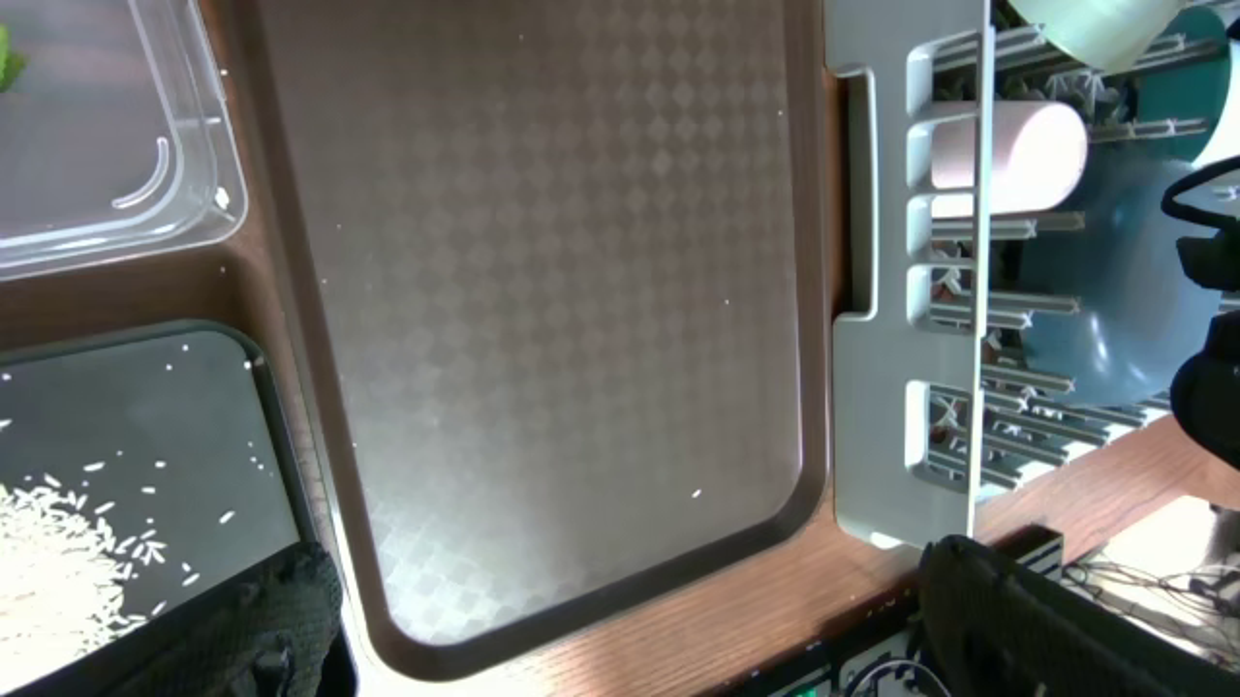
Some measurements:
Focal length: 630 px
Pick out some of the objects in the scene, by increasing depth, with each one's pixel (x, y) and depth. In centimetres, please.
- clear plastic container: [117, 142]; 23.2 cm
- white rice: [61, 589]; 24.9 cm
- black tray: [179, 426]; 25.8 cm
- brown baking tray: [553, 281]; 32.6 cm
- gray dish rack: [934, 417]; 39.1 cm
- blue bowl: [1140, 318]; 41.8 cm

